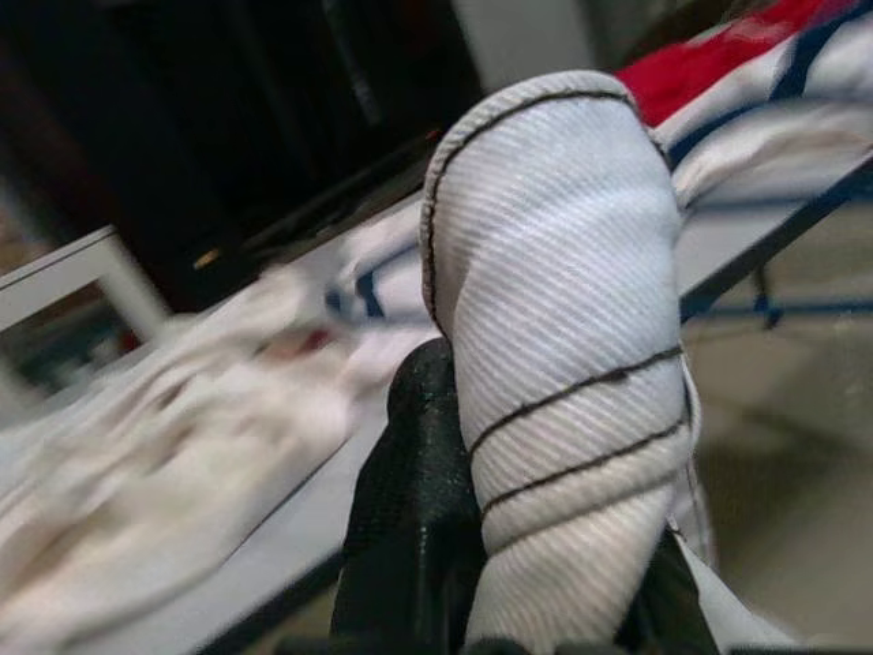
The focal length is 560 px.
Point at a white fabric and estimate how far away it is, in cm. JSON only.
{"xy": [550, 214], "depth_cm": 5.5}
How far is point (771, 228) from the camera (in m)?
0.330
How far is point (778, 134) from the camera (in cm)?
39.5
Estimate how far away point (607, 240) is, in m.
0.055
